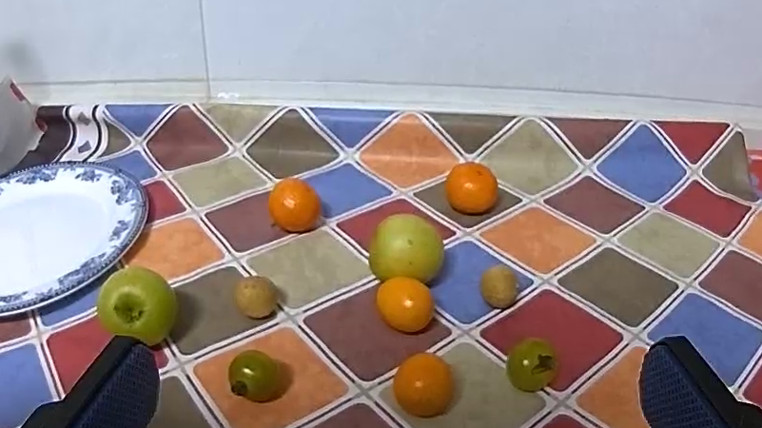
Query: Would the NumPy slice img[:, img.shape[1] // 2:] include the green apple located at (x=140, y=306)?
Result: no
Query: Reading the scene right to left like a line of text, which comes first, the orange located at (x=425, y=383) or the green apple?
Result: the orange
